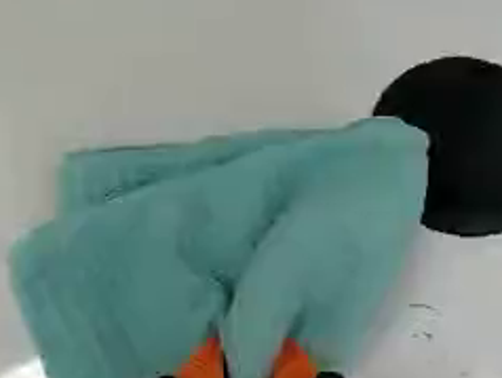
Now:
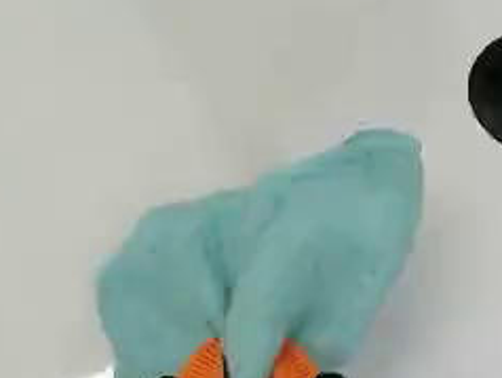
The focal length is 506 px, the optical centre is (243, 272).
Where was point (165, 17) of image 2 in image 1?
out of view
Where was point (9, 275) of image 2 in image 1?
out of view
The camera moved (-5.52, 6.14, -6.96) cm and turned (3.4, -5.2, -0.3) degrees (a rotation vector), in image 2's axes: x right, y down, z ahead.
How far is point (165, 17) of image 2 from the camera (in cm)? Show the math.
Match in image 1: out of view, so can't triangulate
Depth by eye: about 34.0 cm
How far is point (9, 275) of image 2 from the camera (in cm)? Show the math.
Match in image 1: out of view, so can't triangulate
Depth by eye: about 29.9 cm
